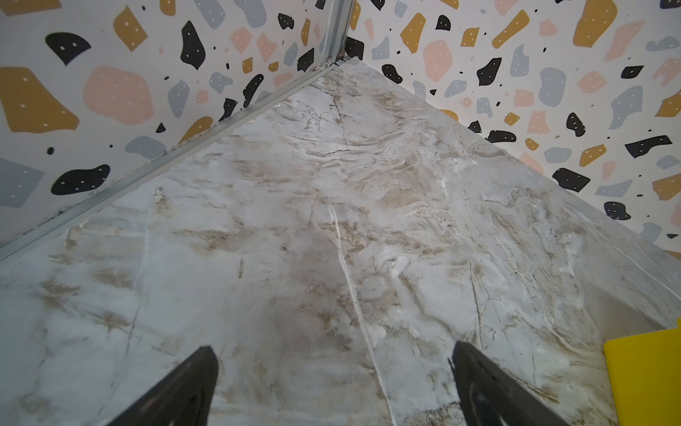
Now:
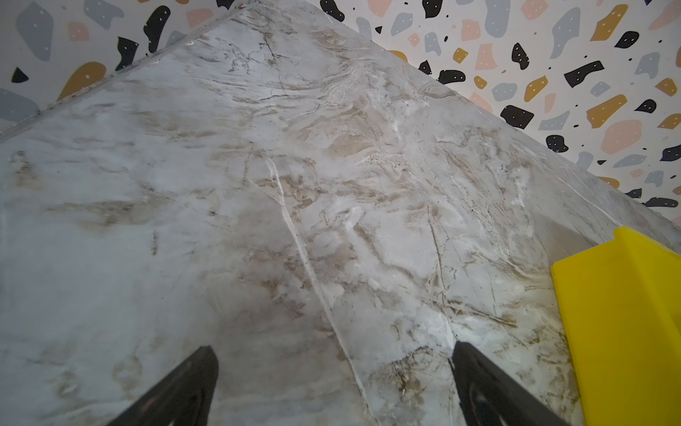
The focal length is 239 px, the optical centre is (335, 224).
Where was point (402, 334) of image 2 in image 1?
[437, 386]
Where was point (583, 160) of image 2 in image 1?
[649, 231]
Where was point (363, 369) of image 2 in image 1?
[398, 411]
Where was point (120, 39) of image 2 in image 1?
[226, 100]
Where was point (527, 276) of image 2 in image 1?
[574, 350]
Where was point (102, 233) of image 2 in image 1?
[206, 255]
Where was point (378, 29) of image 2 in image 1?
[432, 91]
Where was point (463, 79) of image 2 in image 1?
[513, 140]
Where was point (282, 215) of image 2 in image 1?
[338, 256]
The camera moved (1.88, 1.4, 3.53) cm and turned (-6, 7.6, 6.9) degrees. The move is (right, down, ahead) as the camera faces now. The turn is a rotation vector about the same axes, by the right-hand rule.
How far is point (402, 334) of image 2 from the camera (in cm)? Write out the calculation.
In image 1: (437, 386)
Lens distortion: small, but non-square pixels can throw off triangulation
Depth ~ 19.2 cm
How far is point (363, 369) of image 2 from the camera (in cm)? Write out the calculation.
In image 1: (398, 411)
Lens distortion: small, but non-square pixels can throw off triangulation
Depth ~ 17.2 cm
